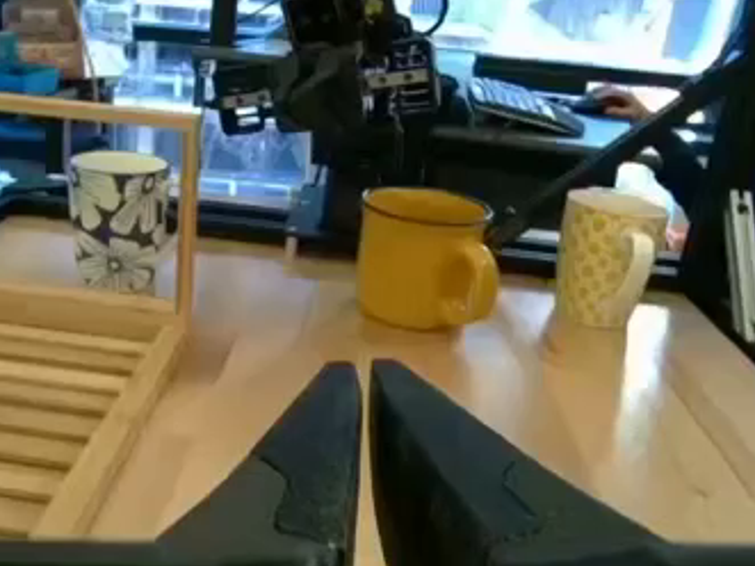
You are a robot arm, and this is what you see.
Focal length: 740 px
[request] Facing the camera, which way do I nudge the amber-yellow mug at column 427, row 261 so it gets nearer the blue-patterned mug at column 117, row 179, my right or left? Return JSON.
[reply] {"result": "right"}
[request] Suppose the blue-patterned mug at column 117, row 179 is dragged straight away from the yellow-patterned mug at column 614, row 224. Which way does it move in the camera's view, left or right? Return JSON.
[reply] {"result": "left"}
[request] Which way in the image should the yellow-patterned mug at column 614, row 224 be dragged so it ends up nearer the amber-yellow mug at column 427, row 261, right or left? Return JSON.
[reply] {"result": "left"}
